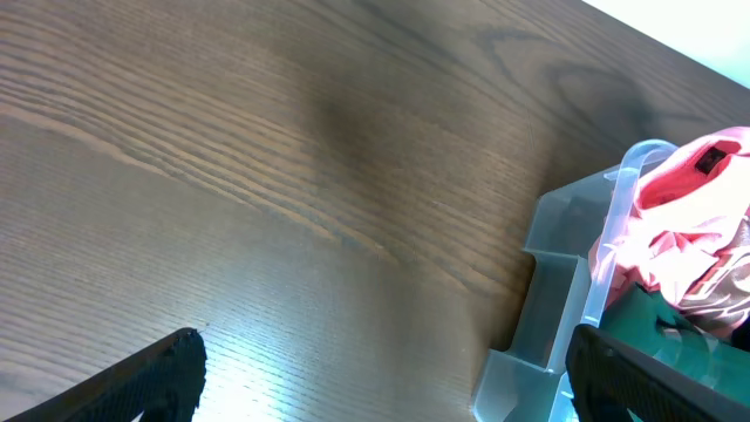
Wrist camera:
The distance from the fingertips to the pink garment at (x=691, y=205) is 10.1 in.
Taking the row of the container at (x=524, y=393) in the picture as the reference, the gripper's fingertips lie above it.
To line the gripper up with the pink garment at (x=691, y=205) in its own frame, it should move 8.0 in right and 1.2 in down.
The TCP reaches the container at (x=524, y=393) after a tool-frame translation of 4.8 in right, 7.8 in down and 5.6 in forward.
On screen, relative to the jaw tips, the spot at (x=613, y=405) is lower.
